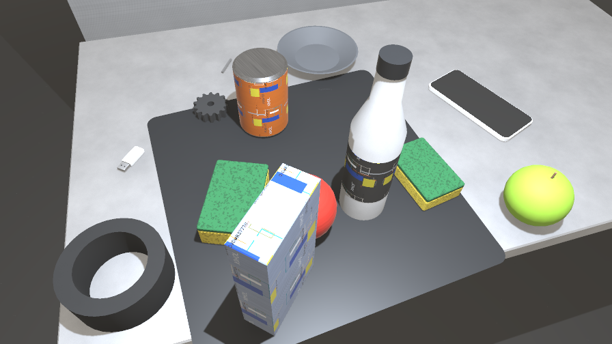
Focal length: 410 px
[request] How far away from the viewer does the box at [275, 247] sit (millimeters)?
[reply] 312 mm
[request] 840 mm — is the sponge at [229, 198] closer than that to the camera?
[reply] yes
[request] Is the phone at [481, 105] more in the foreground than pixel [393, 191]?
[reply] no
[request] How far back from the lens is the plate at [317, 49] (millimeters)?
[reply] 750 mm
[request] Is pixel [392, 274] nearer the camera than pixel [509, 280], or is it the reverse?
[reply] pixel [392, 274]
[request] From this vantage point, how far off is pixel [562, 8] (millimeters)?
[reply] 869 mm
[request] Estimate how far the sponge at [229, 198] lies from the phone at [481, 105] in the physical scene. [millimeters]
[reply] 430 mm
